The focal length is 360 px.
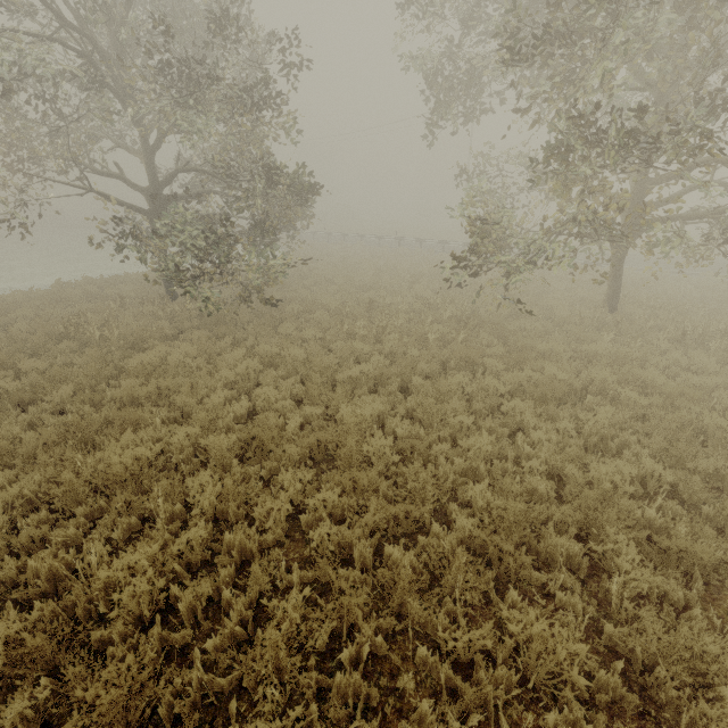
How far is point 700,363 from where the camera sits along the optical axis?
8.73m

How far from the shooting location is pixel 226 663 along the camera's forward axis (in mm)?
3387

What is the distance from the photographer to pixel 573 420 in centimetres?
720

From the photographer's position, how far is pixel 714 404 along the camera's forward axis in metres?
7.41

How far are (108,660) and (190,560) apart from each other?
109 cm

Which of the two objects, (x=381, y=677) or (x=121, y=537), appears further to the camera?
(x=121, y=537)

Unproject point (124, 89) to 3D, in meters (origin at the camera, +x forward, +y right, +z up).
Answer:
(11.61, -7.64, 8.76)

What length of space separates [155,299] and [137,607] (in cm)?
1306

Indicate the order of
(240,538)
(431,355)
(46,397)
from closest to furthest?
1. (240,538)
2. (46,397)
3. (431,355)

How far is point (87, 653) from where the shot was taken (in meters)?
3.53

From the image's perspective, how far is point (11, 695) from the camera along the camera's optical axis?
2887 mm

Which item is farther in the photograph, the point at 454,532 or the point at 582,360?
the point at 582,360

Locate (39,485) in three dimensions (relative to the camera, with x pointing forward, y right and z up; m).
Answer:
(5.28, -4.71, -1.76)

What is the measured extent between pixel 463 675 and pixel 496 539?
1.29 meters

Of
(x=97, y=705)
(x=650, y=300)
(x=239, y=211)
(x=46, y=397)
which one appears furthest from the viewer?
(x=650, y=300)

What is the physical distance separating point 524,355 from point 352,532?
263 inches

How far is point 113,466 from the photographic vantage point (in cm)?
498

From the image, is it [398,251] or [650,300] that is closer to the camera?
[650,300]

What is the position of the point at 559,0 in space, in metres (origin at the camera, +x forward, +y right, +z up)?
(6.78, 3.63, 6.77)

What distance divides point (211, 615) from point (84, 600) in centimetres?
131

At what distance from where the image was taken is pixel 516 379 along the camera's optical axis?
302 inches

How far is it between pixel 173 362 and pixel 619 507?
882 centimetres

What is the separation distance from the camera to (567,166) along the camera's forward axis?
6.92 metres
